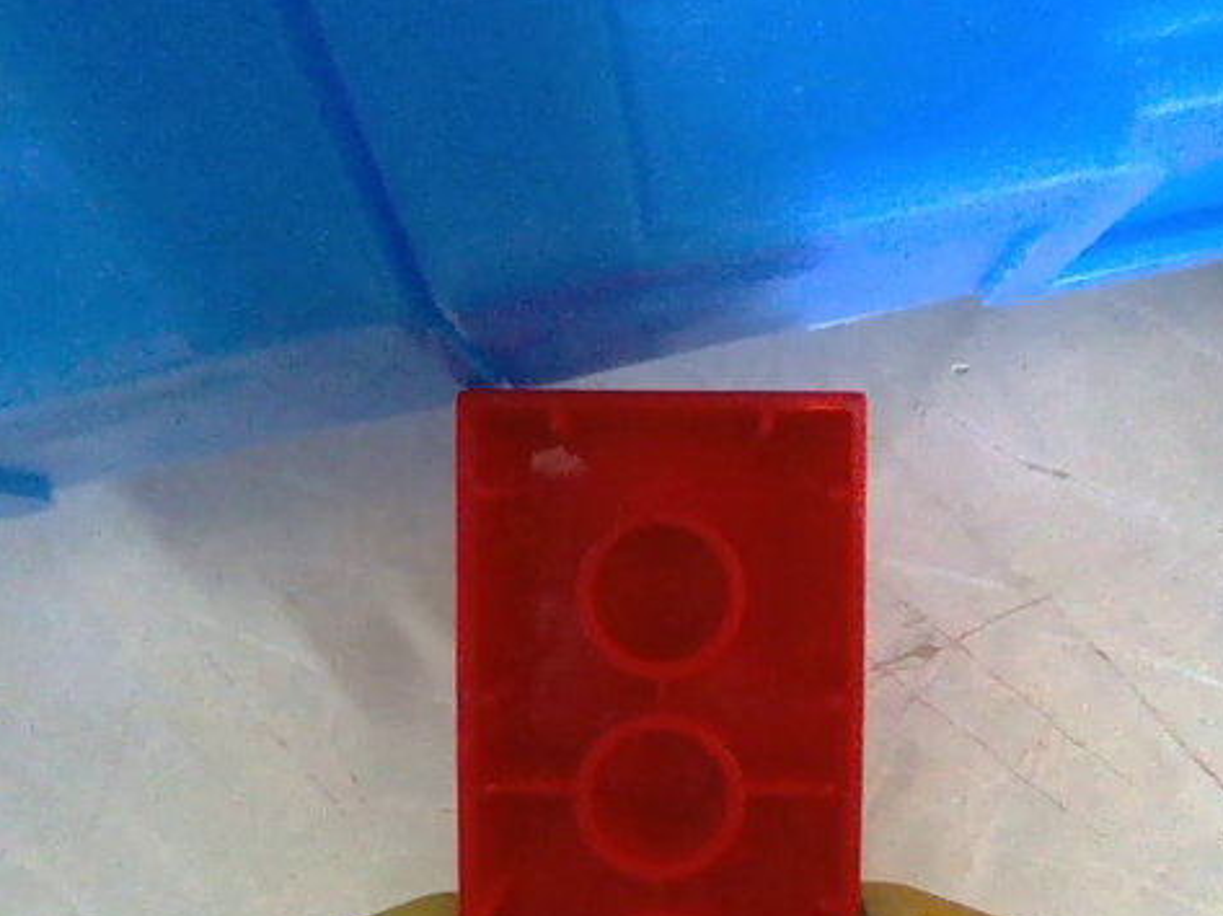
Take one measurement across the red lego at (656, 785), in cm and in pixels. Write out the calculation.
Physical size ≈ 3.2 cm
Edges: (458, 785), (862, 785)
Size in pixels = 862 − 458 = 404 px
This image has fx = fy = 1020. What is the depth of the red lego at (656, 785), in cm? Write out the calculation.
Depth = focal length × physical size ÷ size in pixels = 1020 × 3.2 ÷ 404 = 8.1 cm
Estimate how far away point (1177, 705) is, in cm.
11.0
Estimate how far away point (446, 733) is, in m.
0.11
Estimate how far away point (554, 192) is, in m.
0.05
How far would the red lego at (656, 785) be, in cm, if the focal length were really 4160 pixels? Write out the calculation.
Depth = focal length × physical size ÷ size in pixels = 4160 × 3.2 ÷ 404 = 33.0 cm
